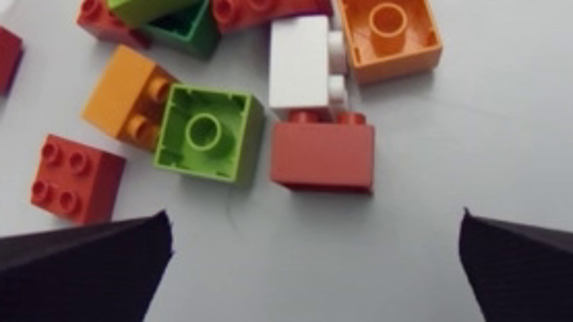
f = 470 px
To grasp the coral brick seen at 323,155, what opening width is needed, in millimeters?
21 millimeters
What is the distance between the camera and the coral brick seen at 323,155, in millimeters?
142 millimeters
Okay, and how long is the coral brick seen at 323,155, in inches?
1.2 inches
